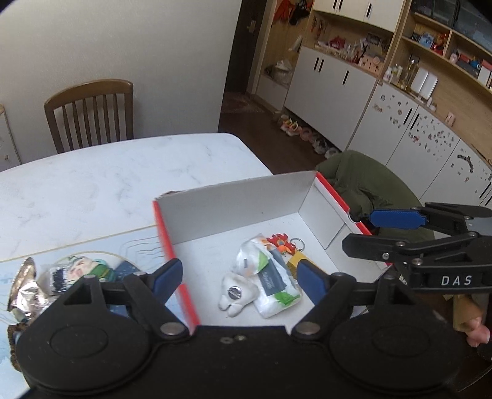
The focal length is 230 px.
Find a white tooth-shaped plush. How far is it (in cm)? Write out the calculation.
Position in the image: (240, 291)
Opposite edges: (221, 284), (247, 304)
Apparent size = sqrt((247 - 221)^2 + (304 - 284)^2) = 33 px
True size: about 4.4 cm
Depth = focal length * true size / apparent size = 230 * 4.4 / 33 = 30.7 cm
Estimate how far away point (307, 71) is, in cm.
199.3
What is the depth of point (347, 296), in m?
0.076
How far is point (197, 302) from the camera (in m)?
0.298
